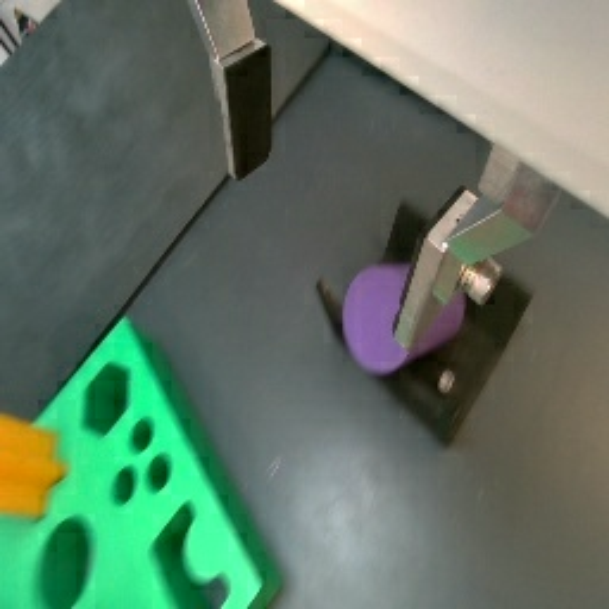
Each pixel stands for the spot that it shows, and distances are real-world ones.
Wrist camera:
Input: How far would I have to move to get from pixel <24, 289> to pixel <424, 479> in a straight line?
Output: It comes to 41.7 centimeters.
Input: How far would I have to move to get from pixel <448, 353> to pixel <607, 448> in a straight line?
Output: It comes to 11.5 centimeters.
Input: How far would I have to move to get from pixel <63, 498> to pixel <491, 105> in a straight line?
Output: It comes to 37.1 centimeters.
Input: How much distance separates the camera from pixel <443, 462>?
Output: Roughly 28.7 centimeters from the viewpoint.
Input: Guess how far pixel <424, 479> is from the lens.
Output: Estimated at 28.7 centimeters.
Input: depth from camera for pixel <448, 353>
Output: It's about 30.6 centimeters away.
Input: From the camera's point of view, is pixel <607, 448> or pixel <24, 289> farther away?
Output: The farther one is pixel <24, 289>.
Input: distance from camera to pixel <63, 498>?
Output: 31.2 centimeters or so.
